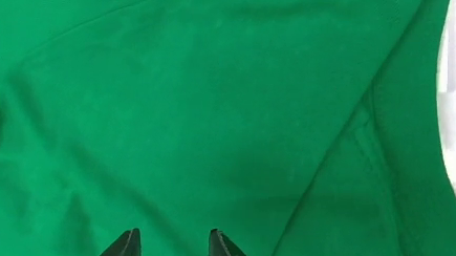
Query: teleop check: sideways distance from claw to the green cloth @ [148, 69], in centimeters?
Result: left by 1.1 centimeters
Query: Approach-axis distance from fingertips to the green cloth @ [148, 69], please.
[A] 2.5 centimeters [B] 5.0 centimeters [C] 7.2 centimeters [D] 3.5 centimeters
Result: [C]
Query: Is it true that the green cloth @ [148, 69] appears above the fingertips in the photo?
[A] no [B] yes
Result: [B]
